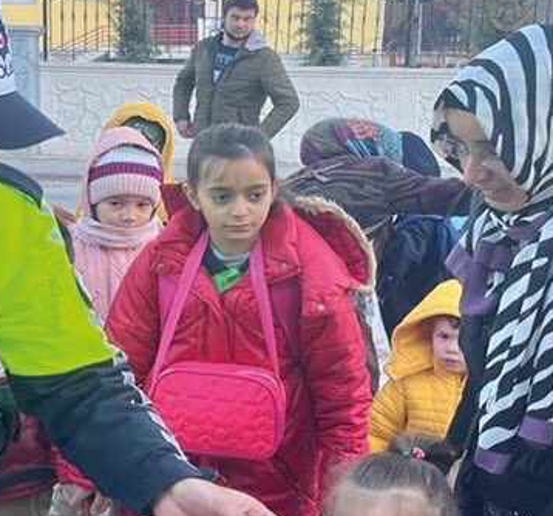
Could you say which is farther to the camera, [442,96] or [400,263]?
[400,263]

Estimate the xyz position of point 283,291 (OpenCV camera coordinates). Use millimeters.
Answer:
(17, 85, 2947)

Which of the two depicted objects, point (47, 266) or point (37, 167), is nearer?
point (47, 266)

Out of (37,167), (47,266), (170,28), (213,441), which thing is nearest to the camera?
(47,266)

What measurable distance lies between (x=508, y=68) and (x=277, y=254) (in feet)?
2.72

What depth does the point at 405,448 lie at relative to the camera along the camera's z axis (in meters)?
3.22

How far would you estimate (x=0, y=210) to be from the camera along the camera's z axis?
2.02 meters

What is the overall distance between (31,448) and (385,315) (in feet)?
4.92

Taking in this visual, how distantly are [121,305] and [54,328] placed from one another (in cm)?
97

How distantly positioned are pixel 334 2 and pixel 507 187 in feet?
51.6

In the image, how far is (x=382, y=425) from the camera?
11.7 feet

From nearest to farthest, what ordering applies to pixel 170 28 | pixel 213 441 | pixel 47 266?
pixel 47 266, pixel 213 441, pixel 170 28

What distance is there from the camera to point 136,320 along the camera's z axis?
3059 millimetres

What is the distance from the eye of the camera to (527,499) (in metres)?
2.34

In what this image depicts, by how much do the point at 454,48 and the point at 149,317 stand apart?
1489 centimetres

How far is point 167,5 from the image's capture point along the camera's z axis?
18.1 metres

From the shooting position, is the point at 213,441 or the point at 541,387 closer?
the point at 541,387

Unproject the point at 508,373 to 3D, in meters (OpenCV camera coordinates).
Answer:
(0.45, 0.22, 2.29)

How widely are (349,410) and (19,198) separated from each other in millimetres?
1226

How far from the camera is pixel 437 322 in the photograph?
3525 mm

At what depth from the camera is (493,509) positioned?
8.00 feet

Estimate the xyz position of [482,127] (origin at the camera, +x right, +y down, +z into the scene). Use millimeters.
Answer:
(399, -253, 2318)

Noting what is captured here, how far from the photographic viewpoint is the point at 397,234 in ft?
13.7
